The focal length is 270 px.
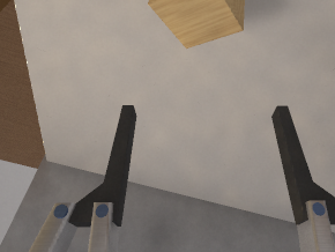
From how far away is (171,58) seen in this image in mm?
285

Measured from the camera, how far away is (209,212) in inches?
34.44

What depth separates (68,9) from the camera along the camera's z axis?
0.820 feet

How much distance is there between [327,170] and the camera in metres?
0.486

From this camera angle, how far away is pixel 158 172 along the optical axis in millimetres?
701
